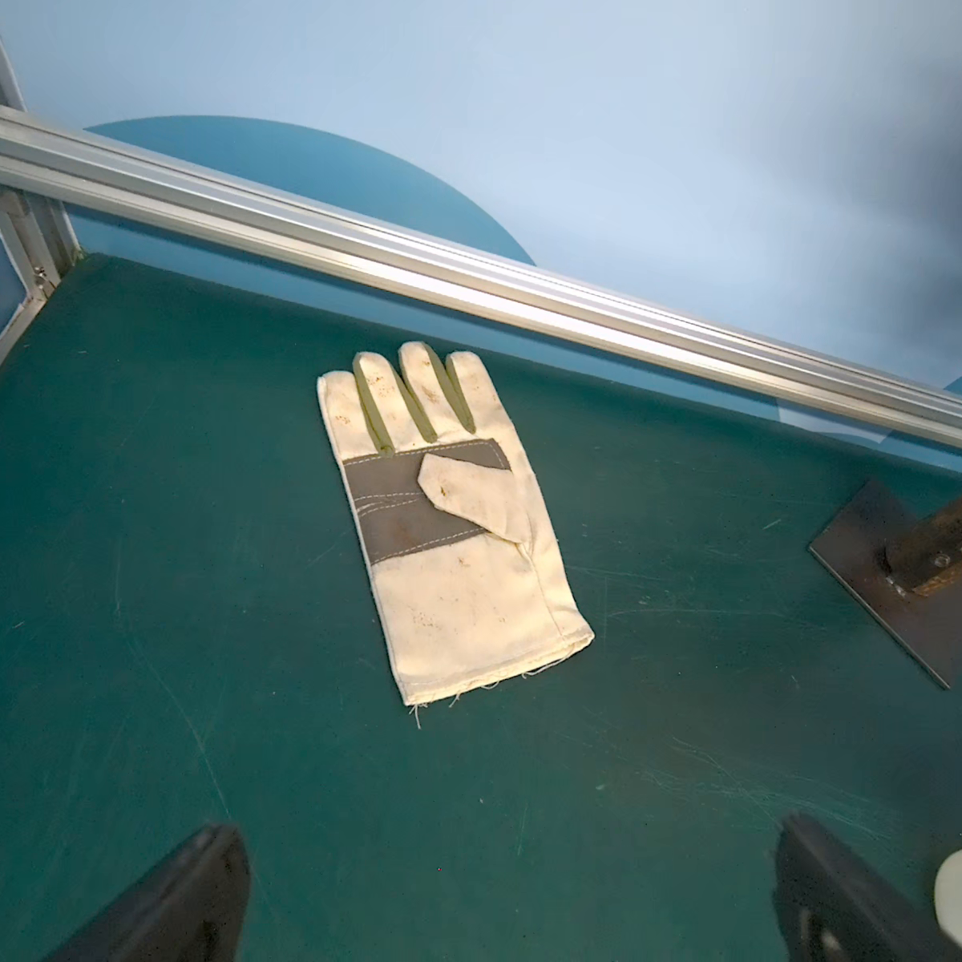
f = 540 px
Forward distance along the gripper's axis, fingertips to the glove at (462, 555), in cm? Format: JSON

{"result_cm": 23.6}

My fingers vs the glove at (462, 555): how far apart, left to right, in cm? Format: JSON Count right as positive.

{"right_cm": -3.0}

